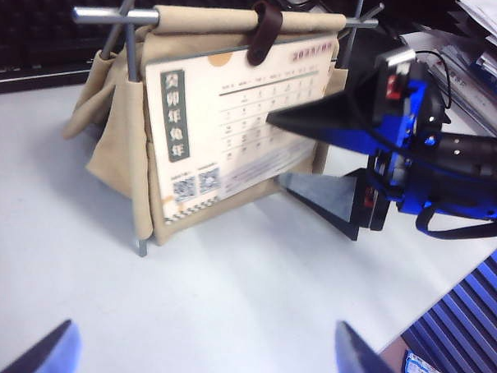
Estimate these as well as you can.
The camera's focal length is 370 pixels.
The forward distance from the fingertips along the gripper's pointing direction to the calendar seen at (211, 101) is 15.8 cm.
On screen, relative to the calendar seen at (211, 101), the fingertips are lower.
